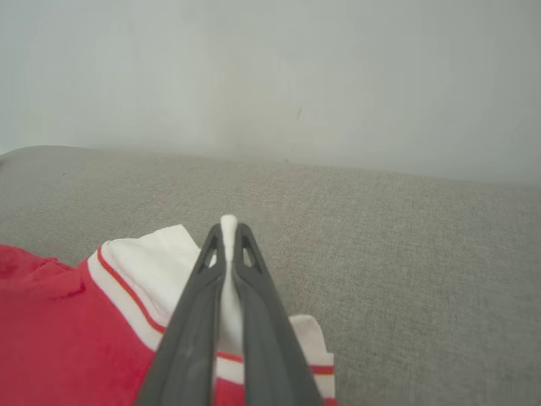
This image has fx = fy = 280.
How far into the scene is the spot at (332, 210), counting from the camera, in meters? About 0.168 meters.
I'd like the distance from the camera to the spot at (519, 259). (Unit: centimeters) About 14.0 centimeters.
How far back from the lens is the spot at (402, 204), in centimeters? About 16.8 centimeters.
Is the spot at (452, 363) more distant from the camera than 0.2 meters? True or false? False.
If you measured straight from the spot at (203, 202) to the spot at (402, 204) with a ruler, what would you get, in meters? About 0.122 meters.
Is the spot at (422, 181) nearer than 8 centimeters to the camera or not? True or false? False.
